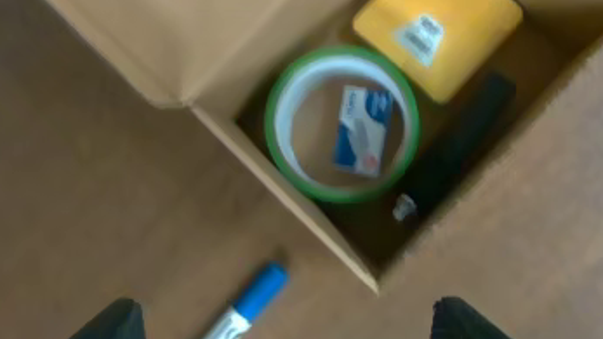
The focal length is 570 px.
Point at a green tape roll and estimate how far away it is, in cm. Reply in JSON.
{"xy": [331, 63], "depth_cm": 34.0}
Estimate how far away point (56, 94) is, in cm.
41.6
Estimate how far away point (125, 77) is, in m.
0.292
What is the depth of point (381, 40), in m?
0.365
